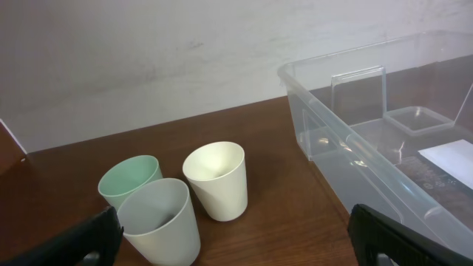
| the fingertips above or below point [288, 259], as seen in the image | Above. |
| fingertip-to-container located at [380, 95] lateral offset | 247 millimeters right. |
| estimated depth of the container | 412 millimeters. |
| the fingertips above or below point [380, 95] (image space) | Below. |
